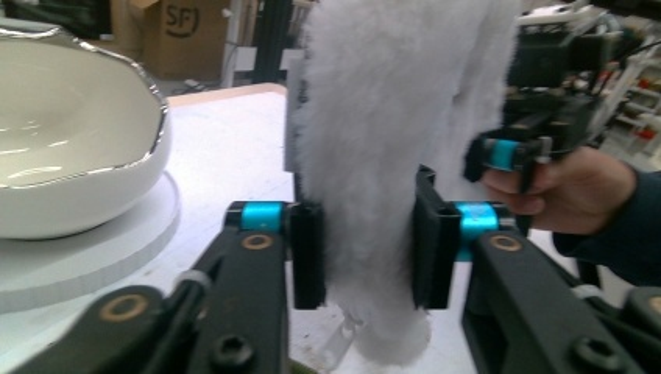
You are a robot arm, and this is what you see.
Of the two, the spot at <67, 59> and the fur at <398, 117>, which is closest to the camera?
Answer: fur at <398, 117>
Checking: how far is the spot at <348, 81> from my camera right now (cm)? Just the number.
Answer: 8.6
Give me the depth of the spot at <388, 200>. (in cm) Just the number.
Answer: 9.2
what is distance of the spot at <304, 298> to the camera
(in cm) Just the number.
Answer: 9.0
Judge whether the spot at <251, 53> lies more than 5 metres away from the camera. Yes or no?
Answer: No.
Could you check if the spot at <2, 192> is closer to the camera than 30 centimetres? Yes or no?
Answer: Yes.
